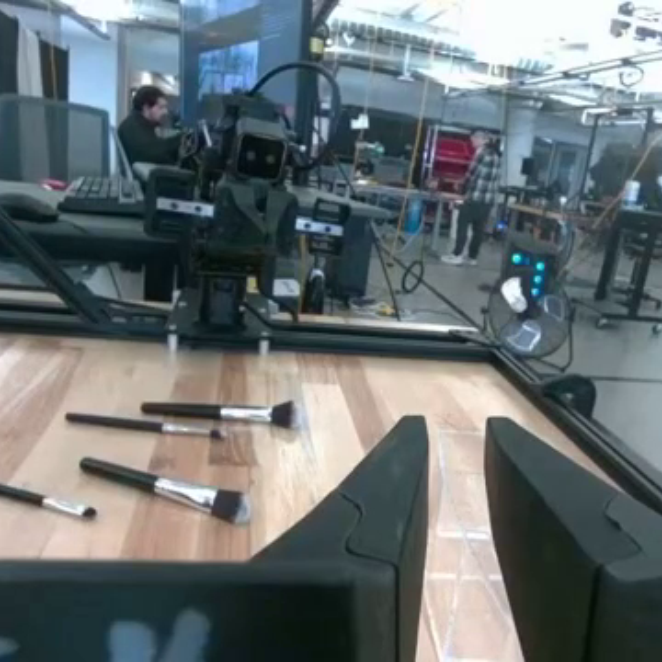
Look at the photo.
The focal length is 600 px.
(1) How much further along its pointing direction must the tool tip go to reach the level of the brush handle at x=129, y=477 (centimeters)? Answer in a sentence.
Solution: The remaining forward travel before the fingers are even with the brush handle at x=129, y=477 is 27.0 centimeters.
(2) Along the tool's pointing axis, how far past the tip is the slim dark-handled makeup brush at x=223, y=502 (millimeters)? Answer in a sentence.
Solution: Along the tool axis, the slim dark-handled makeup brush at x=223, y=502 sits beyond the tool tip by 251 millimeters.
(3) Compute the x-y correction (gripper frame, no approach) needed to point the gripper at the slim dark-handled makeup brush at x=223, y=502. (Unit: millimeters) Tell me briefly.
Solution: Move 133 millimeters left and 200 millimeters down.
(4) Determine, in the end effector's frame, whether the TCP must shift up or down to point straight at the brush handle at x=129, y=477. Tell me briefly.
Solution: It's down in the gripper's frame.
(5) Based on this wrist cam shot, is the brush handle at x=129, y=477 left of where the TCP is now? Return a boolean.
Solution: True
